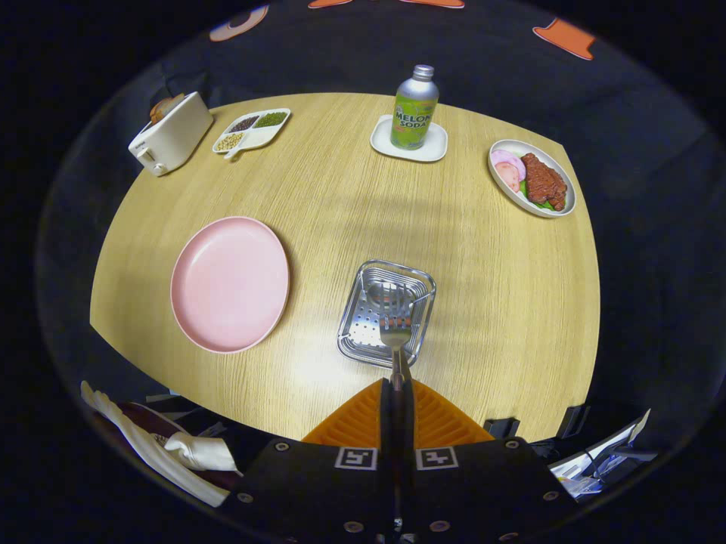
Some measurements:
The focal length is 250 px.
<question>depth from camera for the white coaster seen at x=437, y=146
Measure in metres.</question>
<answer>0.370</answer>
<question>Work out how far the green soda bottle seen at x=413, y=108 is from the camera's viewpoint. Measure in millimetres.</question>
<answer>268</answer>
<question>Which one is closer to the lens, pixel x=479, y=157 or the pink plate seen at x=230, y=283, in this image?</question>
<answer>pink plate seen at x=230, y=283</answer>
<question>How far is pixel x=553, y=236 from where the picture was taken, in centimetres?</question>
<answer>32.2</answer>
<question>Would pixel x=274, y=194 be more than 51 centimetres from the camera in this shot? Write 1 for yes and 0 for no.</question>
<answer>0</answer>
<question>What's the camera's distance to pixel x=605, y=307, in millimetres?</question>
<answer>306</answer>
